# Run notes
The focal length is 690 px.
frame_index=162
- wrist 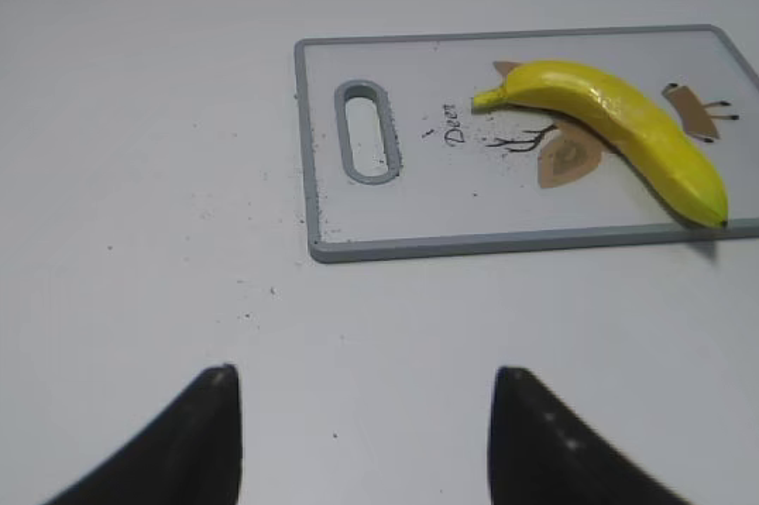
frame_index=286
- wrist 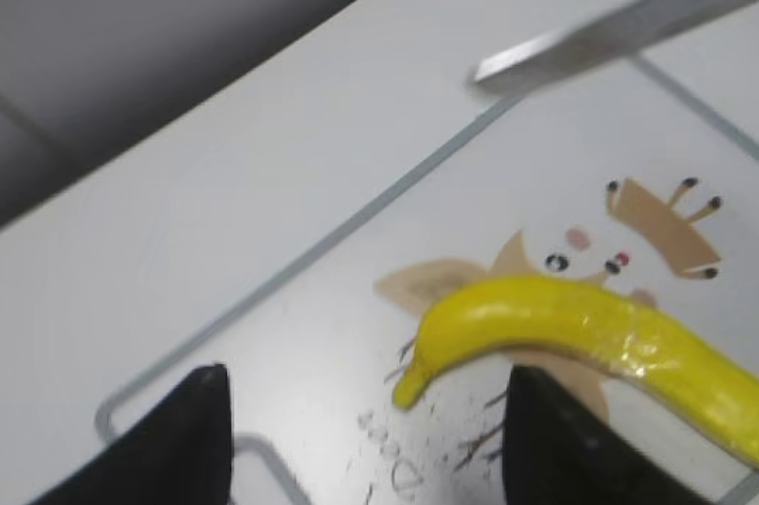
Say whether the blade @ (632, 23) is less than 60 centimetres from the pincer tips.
yes
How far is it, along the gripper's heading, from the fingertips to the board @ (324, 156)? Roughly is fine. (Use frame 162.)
36 centimetres
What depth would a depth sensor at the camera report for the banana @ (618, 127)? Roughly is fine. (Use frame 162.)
48 centimetres
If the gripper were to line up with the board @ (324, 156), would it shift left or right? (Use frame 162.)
left
